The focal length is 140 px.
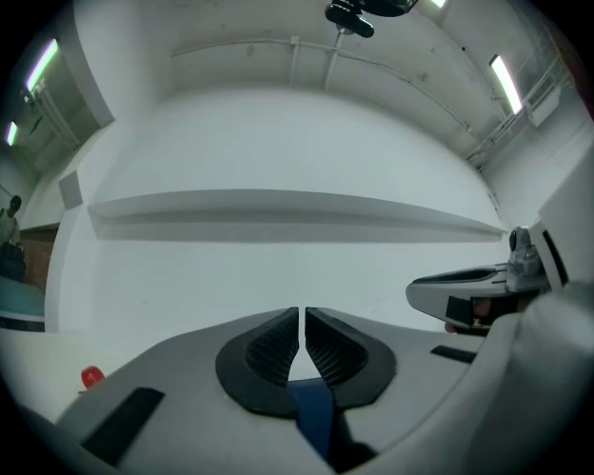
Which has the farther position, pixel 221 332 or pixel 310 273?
pixel 310 273

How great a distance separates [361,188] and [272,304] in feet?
1.895

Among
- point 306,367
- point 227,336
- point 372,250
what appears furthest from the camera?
point 372,250

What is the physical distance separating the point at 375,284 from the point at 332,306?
0.229 m

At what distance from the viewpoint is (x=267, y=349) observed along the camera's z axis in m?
0.067

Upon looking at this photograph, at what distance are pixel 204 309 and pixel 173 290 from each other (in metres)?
0.157

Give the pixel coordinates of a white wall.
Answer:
(280, 148)

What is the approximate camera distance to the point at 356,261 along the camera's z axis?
1.996 ft

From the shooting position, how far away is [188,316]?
1.432ft

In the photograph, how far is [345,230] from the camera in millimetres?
646

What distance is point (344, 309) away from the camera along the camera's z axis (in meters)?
0.531

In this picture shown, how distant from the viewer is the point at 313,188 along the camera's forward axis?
0.511 metres

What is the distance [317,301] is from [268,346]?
509 mm

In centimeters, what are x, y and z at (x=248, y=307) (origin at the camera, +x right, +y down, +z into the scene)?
(-17.9, 26.2, 48.9)

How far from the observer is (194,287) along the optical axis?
0.479m

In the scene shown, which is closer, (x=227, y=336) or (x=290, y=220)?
(x=227, y=336)

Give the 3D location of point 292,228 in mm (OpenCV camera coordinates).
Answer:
(-19, -37, 614)

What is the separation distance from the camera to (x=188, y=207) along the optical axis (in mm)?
539
